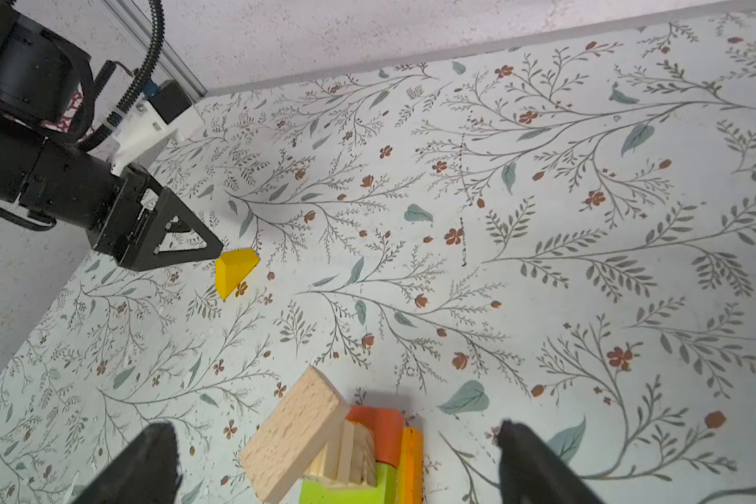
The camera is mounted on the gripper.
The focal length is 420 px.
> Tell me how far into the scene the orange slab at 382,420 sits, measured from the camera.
Roughly 27.5 cm from the viewpoint.
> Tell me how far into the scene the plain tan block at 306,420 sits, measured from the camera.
Roughly 22.0 cm from the viewpoint.
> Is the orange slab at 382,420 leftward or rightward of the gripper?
Going by the photo, right.
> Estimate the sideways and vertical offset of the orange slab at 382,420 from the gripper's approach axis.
Go 3.1 cm right and 15.3 cm down.
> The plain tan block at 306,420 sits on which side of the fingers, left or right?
Left for the plain tan block at 306,420.
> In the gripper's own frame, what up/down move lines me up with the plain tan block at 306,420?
Shift 10.5 cm down.
